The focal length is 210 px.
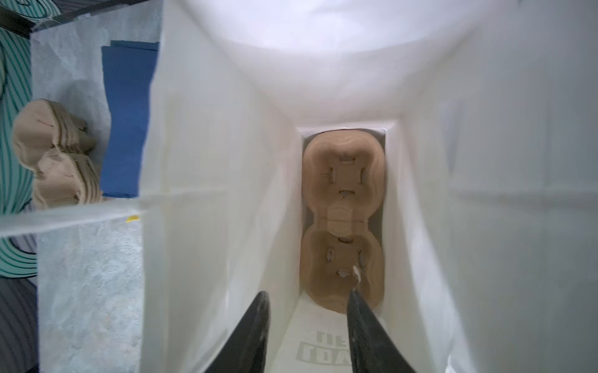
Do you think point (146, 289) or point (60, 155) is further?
point (60, 155)

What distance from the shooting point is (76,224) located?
1.424 feet

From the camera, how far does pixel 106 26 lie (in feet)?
1.374

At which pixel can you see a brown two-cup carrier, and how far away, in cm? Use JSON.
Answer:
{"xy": [343, 219], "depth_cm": 27.5}

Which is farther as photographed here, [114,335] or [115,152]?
[114,335]

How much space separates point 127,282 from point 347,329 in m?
0.507

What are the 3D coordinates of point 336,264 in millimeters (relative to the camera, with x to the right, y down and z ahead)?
(40, 106, 296)

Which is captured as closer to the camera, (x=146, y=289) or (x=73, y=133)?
(x=146, y=289)

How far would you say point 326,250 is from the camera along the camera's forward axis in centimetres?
29.4

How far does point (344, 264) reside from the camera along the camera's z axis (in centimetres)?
29.3

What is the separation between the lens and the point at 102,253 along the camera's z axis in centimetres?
41.9

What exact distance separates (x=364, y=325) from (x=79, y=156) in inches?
20.12

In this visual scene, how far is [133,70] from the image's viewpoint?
0.996 feet

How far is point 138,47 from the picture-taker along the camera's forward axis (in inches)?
11.79

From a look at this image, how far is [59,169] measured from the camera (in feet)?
1.197

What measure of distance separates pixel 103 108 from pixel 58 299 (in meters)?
0.389

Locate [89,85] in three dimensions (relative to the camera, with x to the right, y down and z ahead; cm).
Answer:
(-44.3, -18.6, 42.7)

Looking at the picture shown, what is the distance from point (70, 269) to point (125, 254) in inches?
5.92
